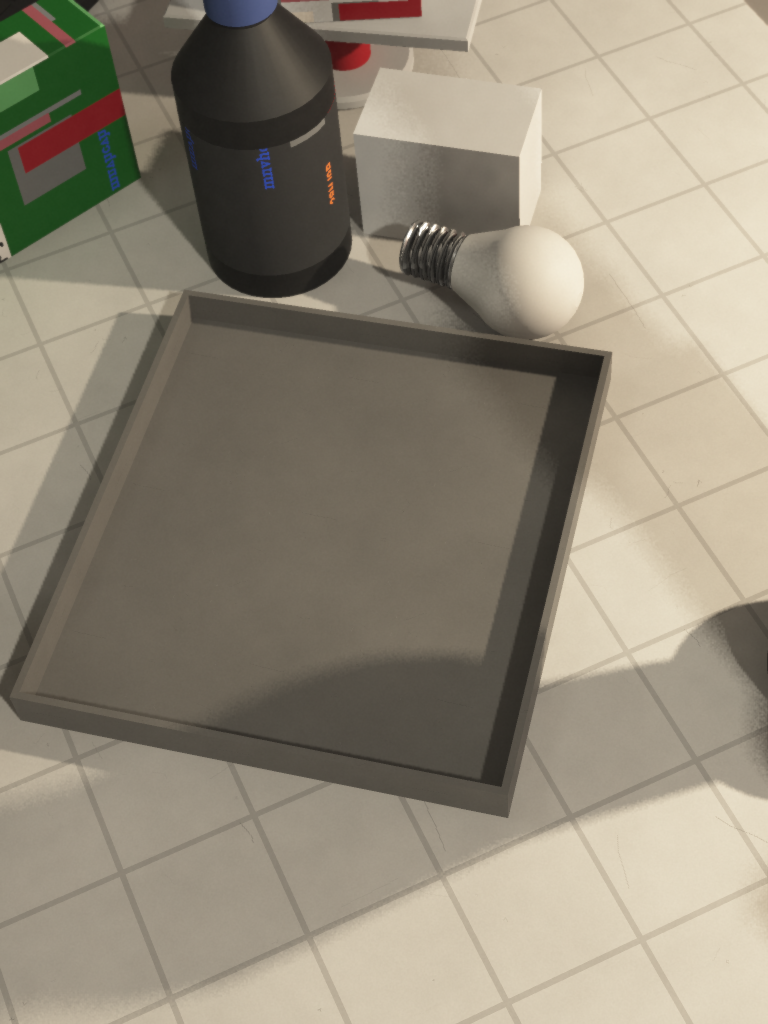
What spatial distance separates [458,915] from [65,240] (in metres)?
0.388

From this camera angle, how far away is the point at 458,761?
2.164 feet

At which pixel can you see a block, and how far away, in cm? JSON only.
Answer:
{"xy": [447, 153], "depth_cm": 77.4}

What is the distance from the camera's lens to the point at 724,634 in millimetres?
688

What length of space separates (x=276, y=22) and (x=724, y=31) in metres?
0.284

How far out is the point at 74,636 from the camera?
0.704 meters

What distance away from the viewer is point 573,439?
74.5 cm

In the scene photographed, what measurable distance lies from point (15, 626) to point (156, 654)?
6.2 cm

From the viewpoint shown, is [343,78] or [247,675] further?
[343,78]

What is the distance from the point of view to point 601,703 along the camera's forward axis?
0.673 meters

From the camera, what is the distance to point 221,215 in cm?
77.4

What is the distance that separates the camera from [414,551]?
2.351 ft

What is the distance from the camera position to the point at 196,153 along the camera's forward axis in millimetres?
753

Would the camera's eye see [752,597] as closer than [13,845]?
No

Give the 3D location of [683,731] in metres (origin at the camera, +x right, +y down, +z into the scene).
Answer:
(0.112, 0.082, 0.664)

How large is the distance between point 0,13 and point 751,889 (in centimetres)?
59.4

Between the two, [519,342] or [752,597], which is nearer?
[752,597]

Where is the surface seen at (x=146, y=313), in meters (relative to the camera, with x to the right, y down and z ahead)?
(-0.109, -0.091, 0.808)
